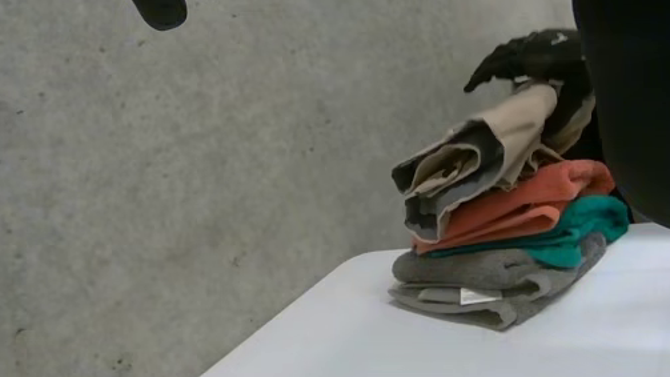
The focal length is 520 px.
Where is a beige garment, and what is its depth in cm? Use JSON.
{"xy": [496, 148], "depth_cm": 52.4}
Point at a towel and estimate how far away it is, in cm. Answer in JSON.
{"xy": [525, 211], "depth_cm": 55.8}
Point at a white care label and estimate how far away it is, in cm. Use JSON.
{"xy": [469, 297], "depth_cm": 57.3}
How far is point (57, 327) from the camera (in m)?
0.575
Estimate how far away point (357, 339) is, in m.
0.631
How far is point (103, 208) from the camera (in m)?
0.638
